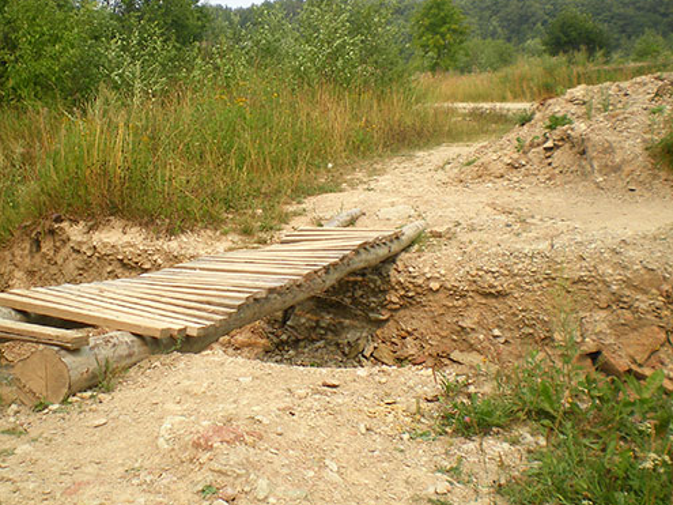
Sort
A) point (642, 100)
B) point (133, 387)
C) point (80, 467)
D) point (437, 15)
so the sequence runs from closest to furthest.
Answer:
point (80, 467) → point (133, 387) → point (642, 100) → point (437, 15)

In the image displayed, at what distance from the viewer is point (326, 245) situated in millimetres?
4603

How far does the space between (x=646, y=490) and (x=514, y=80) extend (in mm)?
12901

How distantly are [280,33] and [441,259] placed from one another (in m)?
6.83

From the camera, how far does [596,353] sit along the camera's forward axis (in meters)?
4.46

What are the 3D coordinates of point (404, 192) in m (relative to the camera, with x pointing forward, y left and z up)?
(6.50, -0.66, 0.60)

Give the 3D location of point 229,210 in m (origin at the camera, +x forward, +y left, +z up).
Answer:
(5.60, 0.96, 0.38)

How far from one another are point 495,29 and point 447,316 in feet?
166

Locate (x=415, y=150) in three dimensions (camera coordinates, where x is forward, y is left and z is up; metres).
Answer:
(8.45, -1.00, 1.33)

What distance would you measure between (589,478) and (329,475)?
2.99ft

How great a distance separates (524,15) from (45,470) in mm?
56762

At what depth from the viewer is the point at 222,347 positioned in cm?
498

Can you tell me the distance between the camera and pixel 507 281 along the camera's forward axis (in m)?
4.63

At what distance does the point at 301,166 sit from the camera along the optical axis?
6.74 metres

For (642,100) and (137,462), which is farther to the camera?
(642,100)

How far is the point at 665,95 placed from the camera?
6.99 m

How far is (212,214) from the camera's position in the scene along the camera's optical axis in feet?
17.7

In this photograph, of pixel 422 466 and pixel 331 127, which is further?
pixel 331 127

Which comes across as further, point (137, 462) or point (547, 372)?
point (547, 372)

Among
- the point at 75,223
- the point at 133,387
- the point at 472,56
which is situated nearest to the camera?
the point at 133,387

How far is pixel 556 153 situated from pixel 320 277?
3.75 meters

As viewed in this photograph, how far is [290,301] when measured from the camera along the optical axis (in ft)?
12.6

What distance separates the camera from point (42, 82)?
747 cm
